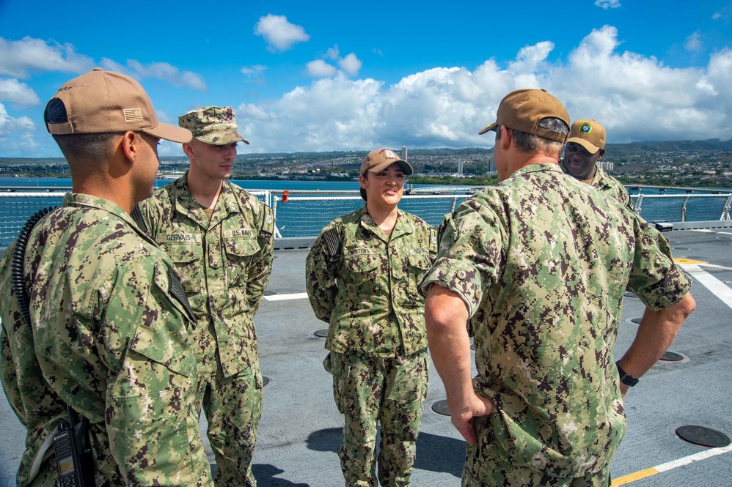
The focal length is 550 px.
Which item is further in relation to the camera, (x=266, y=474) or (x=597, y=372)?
(x=266, y=474)

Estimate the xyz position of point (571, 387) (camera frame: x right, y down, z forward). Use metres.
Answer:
(0.73, 0.51, 1.94)

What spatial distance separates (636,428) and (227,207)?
3.55 m

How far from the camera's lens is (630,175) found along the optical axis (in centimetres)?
2984

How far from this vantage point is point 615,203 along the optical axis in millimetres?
2168

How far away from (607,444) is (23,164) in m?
10.2

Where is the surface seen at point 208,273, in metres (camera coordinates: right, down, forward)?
(-0.88, 0.17, 3.04)

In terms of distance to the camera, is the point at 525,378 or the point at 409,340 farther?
the point at 409,340

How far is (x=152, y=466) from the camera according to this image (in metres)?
1.47

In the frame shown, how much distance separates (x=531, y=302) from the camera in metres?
1.91

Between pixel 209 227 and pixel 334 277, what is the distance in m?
0.85

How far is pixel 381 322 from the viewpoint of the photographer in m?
3.22

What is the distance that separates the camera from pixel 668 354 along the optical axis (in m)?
5.97

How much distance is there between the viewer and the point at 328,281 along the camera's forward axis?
138 inches

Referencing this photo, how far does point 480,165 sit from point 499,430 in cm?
2140

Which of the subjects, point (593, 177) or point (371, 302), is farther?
point (593, 177)

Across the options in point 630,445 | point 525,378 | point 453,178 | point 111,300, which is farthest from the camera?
point 453,178

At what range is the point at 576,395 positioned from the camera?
6.38ft

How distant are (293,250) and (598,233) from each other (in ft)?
31.9

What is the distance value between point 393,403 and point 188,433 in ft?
5.88

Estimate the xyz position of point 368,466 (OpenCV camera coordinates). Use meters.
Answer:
(0.01, 1.28, 3.15)

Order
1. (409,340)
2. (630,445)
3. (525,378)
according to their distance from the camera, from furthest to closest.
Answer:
1. (630,445)
2. (409,340)
3. (525,378)

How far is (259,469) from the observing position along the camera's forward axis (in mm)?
3640
